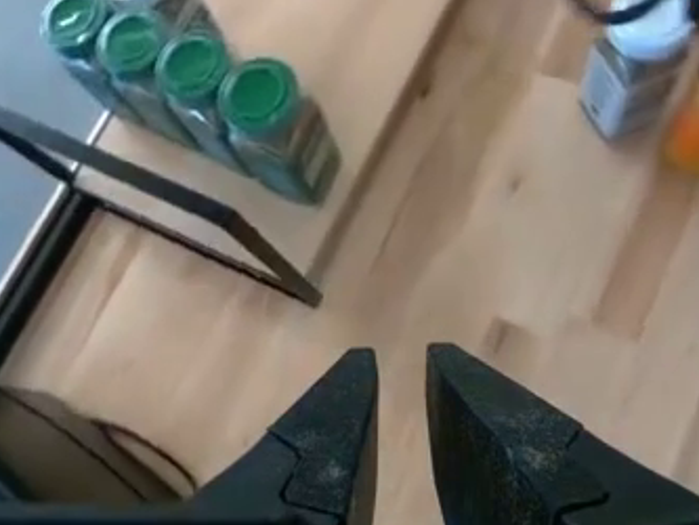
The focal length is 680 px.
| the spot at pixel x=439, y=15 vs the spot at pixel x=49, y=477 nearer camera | spot at pixel x=49, y=477 |
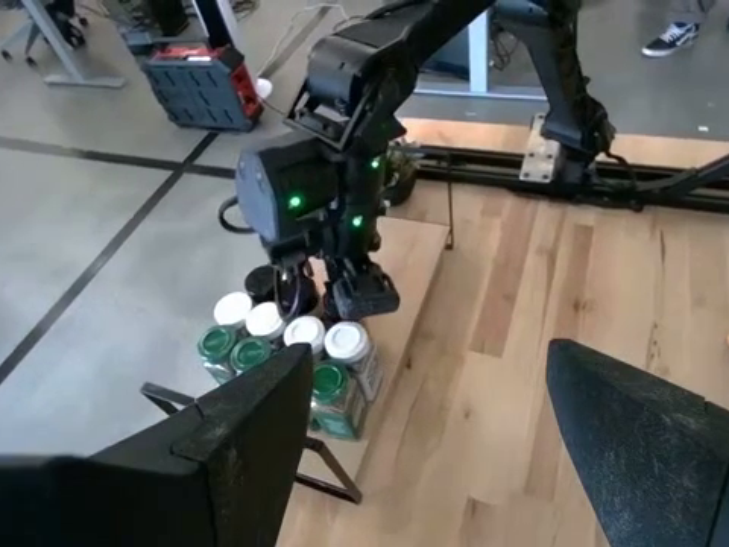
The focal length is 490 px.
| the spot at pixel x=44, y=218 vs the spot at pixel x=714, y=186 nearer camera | spot at pixel x=714, y=186 |
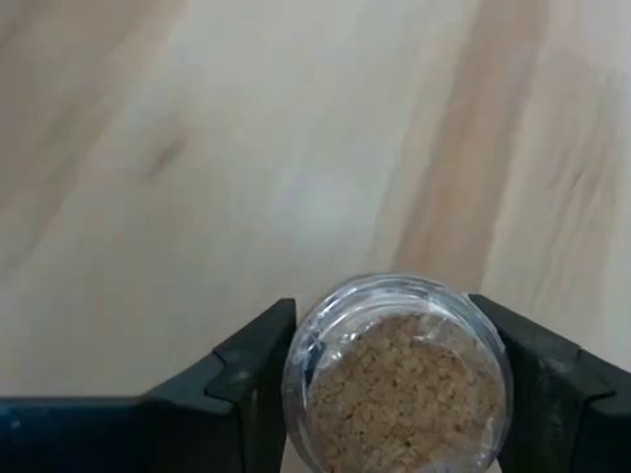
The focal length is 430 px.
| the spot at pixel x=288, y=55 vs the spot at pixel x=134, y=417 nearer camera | spot at pixel x=134, y=417 |
